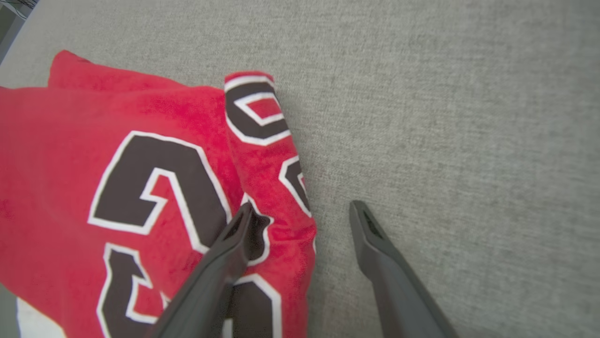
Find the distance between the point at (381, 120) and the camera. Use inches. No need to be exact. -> 4 inches
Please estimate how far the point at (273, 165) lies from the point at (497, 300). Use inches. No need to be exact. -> 3 inches
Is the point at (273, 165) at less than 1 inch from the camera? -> no
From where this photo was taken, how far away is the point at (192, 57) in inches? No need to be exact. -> 6 inches
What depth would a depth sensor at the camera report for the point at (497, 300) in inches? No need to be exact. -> 3 inches
